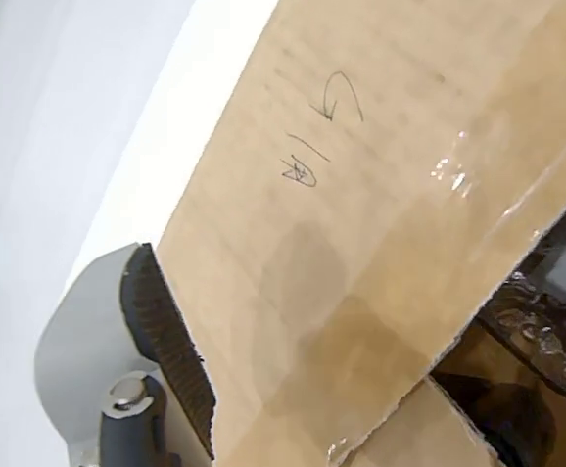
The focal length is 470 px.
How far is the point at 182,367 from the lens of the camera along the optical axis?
106 millimetres

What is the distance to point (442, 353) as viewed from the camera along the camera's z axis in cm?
11.3

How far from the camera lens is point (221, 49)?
0.426 meters

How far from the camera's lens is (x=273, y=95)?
0.161 meters

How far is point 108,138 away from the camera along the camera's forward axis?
5.657 feet

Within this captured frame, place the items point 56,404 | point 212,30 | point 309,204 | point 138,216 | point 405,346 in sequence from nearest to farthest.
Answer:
point 56,404, point 405,346, point 309,204, point 212,30, point 138,216

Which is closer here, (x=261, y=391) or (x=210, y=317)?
(x=261, y=391)

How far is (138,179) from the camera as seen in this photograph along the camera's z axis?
1.650ft

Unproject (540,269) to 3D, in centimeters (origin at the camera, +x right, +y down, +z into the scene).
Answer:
(12.1, 1.6, 20.6)

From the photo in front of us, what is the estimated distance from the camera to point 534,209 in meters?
0.098

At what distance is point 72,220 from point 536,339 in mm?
1890

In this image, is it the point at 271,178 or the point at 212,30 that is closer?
the point at 271,178

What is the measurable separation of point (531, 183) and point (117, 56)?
1.791 metres

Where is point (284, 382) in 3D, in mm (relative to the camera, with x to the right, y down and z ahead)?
(0, 47, 148)

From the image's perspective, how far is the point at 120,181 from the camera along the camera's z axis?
52.2cm

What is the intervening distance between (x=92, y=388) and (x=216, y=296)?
0.274 feet

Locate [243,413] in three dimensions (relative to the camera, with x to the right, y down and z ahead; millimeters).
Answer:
(-14, 61, 160)

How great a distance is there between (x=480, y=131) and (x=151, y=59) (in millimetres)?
1612

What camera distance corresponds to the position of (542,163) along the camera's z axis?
0.097 meters

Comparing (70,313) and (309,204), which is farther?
(309,204)

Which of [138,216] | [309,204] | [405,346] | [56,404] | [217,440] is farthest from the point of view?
[138,216]

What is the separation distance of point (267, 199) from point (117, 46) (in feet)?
5.669

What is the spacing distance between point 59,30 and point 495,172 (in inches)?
85.30
